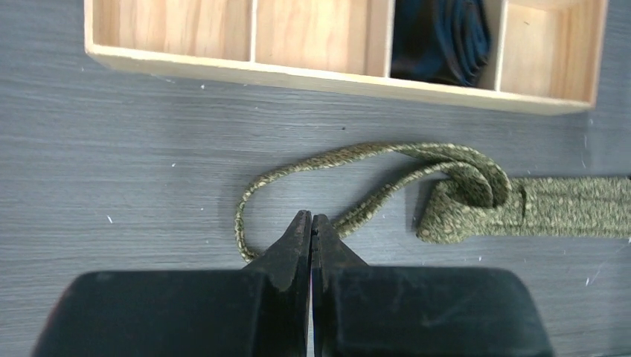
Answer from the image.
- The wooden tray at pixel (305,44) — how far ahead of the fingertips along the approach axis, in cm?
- Estimated 19.9cm.
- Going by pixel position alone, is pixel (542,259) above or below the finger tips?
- Pixel (542,259) appears below the finger tips in the 2D image.
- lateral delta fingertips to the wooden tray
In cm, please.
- Looks like 0.6cm to the left.
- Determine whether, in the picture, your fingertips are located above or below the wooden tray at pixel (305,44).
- The fingertips appear below the wooden tray at pixel (305,44) in the picture.
